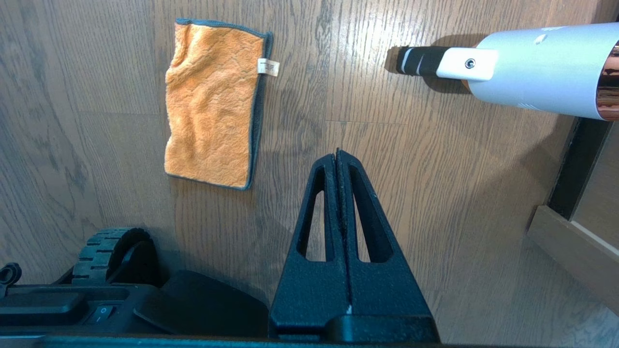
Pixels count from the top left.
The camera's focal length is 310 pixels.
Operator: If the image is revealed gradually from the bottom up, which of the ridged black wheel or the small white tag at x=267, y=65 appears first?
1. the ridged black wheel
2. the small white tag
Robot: 1
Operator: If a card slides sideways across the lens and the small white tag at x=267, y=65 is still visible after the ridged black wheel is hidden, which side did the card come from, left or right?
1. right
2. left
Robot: 2
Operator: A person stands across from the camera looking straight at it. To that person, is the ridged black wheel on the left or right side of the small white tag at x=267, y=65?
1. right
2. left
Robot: 1
